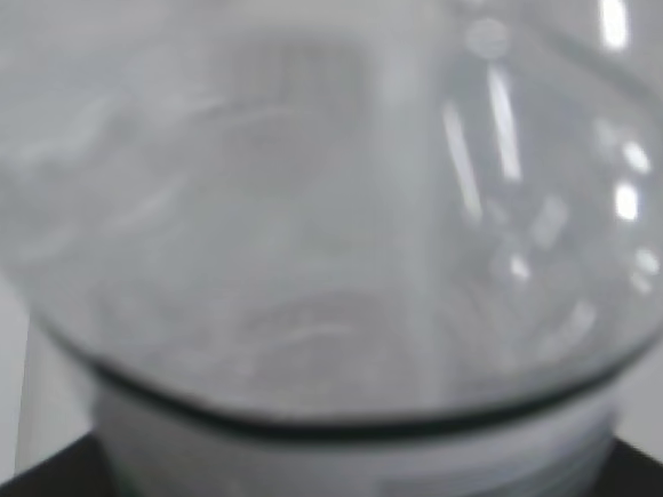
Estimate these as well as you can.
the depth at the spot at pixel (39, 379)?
It's roughly 421 mm from the lens.
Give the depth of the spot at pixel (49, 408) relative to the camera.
About 415 mm.
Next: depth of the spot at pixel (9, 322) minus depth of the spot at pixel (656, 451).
By about 101 mm.
